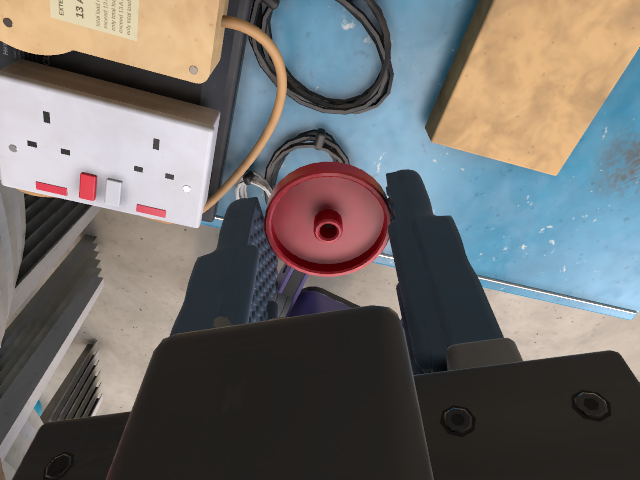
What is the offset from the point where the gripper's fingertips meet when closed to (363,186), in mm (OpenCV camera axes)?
(11, -10, -15)

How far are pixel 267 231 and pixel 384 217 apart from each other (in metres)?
0.039

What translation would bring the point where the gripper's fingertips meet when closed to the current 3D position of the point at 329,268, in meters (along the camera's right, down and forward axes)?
(0.001, 0.017, 0.007)

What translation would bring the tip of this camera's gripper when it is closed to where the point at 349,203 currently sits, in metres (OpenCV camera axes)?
(0.007, -0.005, -0.006)

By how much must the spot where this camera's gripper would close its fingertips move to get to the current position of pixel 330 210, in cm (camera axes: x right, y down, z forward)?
(0.1, -0.3, -0.6)

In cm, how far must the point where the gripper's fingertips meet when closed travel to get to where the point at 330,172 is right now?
2.2

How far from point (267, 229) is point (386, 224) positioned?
0.039 metres

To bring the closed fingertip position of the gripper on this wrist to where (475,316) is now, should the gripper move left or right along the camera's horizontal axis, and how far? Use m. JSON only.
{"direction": "right", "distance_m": 0.028}

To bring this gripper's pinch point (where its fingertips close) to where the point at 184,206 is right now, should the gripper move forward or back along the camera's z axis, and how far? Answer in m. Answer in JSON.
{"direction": "forward", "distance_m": 0.193}

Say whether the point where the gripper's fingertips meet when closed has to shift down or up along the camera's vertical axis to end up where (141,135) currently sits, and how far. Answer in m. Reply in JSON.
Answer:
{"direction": "up", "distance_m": 0.065}

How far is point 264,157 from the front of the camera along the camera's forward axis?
411 millimetres

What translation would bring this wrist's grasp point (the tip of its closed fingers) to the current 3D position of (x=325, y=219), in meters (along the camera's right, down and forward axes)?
(-0.001, 0.000, -0.010)

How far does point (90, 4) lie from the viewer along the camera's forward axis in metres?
0.271

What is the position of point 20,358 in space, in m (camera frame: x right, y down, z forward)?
(-0.533, 0.211, 0.827)

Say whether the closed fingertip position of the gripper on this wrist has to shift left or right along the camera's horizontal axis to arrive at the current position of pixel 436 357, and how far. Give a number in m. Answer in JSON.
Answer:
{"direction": "right", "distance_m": 0.019}

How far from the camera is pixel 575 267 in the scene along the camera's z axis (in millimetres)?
483

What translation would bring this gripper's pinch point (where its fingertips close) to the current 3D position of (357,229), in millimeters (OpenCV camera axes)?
(10, 3, 0)

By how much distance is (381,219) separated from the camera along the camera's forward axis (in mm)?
156

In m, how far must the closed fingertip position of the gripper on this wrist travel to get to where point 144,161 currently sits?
0.219

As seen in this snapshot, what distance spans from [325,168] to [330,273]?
40 millimetres
